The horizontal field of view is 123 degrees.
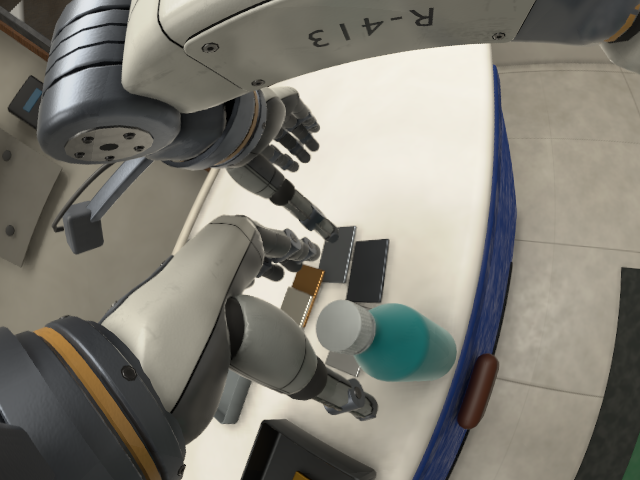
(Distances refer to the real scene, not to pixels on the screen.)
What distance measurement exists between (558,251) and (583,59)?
1.351 meters

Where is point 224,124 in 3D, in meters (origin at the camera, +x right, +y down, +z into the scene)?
(-0.044, -0.054, 0.126)

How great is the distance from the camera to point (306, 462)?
0.354 meters

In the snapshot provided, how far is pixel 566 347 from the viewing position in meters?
0.823

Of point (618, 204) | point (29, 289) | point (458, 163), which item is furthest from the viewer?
point (29, 289)

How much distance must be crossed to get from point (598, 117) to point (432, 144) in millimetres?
1490

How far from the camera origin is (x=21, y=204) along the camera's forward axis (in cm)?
94.8

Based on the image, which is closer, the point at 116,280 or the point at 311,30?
the point at 311,30

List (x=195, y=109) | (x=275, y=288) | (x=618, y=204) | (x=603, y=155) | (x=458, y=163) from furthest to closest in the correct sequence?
(x=603, y=155) → (x=618, y=204) → (x=275, y=288) → (x=458, y=163) → (x=195, y=109)

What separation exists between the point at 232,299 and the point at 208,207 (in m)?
0.838

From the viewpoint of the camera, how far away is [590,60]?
3.480 feet

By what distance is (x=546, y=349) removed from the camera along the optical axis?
2.867ft

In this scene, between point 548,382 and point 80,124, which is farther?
point 548,382

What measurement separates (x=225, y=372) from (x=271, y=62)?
0.091 meters

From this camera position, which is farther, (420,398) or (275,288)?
(275,288)

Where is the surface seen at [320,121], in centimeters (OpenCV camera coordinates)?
(0.1, -29.3, 69.7)

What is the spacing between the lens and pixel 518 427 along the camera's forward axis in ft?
2.644

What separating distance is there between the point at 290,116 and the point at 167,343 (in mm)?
249

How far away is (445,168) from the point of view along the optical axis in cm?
43.3

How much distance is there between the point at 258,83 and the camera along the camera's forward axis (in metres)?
0.080

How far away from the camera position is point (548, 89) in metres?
1.241

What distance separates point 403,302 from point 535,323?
0.968m

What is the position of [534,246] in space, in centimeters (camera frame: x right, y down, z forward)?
(93.5, 2.8, 106.3)
